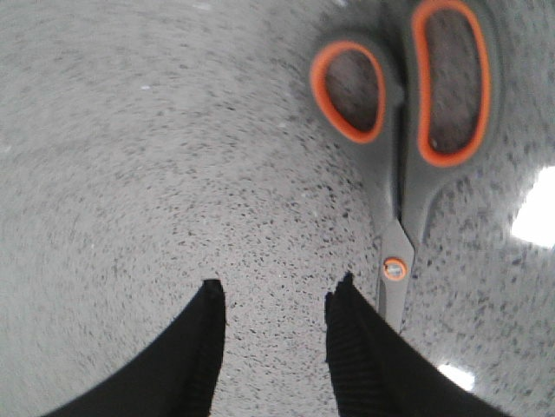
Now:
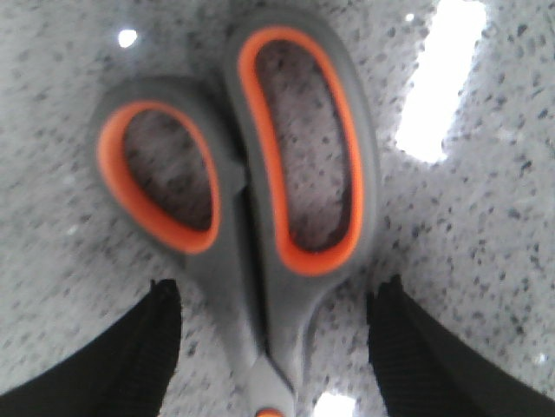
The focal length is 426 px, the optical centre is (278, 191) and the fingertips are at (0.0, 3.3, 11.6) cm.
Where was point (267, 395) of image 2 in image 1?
[394, 248]
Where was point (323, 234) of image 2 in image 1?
[453, 142]
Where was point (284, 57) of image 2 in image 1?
[445, 18]
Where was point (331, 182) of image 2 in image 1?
[466, 106]
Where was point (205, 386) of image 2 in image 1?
[352, 240]
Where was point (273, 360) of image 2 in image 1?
[402, 224]
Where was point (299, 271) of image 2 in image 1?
[431, 163]
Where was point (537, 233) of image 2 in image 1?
out of view
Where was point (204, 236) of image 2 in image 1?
[368, 135]
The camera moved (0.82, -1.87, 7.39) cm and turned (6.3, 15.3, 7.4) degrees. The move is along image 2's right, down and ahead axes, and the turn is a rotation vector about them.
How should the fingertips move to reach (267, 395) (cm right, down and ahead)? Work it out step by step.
In image 1: (394, 248)
Lens distortion: small
With the camera's turn undone = (394, 248) rotated by (-6.3, -15.3, -7.4) degrees = (288, 286)
Parallax in y = 286 − 395 = -109 px
Pixels from centre = 286 − 191 = 95 px
Depth = (focal length × move down − pixels from centre × move ahead) / parallax = (426 × (-1.87) − 95 × 7.39) / (-109) = (-796.62 − 702.05) / (-109) = -1498.67 / (-109) = 13.7 cm
Right of the camera = (x − centre x) × depth / focal length = (267 − 278) × 13.7 / 426 = -0.4 cm
Down from the camera = (y − centre y) × depth / focal length = (395 − 191) × 13.7 / 426 = 6.6 cm
Offset = (right, down, depth) − fingertips = (-0.4, 6.6, 13.7) − (0.0, 3.3, 11.6) = (-0.4, 3.3, 2.1) cm
Between the fingers? no
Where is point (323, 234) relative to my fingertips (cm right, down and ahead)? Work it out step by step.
In image 1: (453, 142)
Lens distortion: small
With the camera's turn undone = (453, 142) rotated by (-6.3, -15.3, -7.4) degrees = (326, 177)
Parallax in y = 177 − 234 = -57 px
Pixels from centre = 177 − 191 = -14 px
Depth = (focal length × move down − pixels from centre × move ahead) / parallax = (426 × (-1.87) − (-14) × 7.39) / (-57) = (-796.62 − (-103.46)) / (-57) = -693.16 / (-57) = 12.2 cm
Right of the camera = (x − centre x) × depth / focal length = (323 − 278) × 12.2 / 426 = 1.3 cm
Down from the camera = (y − centre y) × depth / focal length = (234 − 191) × 12.2 / 426 = 1.2 cm
Offset = (right, down, depth) − fingertips = (1.3, 1.2, 12.2) − (0.0, 3.3, 11.6) = (1.3, -2.1, 0.6) cm
Between the fingers? maybe
